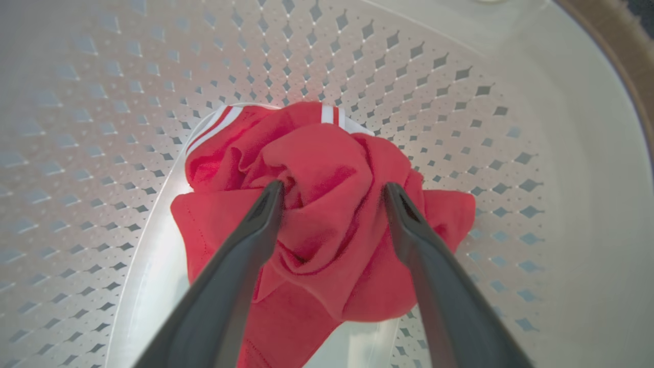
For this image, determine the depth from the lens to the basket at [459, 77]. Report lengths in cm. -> 12.5 centimeters
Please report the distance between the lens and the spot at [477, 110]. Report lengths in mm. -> 132 millimeters
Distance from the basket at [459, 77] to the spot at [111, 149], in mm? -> 171 millimeters
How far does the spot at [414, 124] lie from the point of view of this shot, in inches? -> 6.5 inches
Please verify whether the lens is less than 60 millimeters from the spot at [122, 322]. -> no
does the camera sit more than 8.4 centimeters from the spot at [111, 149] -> yes
